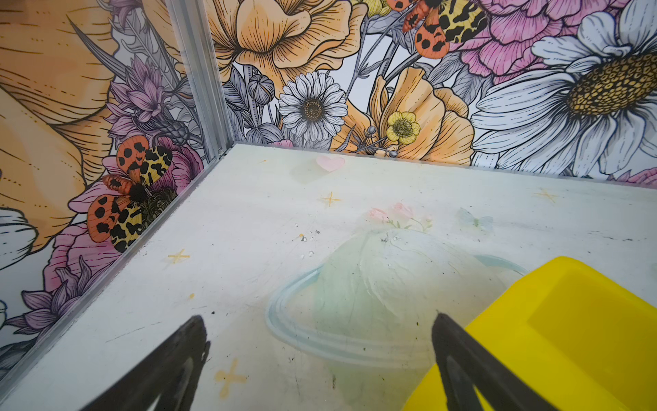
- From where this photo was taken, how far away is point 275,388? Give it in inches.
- 6.8 inches
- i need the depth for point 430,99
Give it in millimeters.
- 377 millimeters
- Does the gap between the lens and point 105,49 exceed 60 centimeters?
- no
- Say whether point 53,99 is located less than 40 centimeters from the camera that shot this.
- yes
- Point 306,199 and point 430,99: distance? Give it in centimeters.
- 25.6 centimeters
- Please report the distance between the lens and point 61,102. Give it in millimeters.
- 227 millimeters
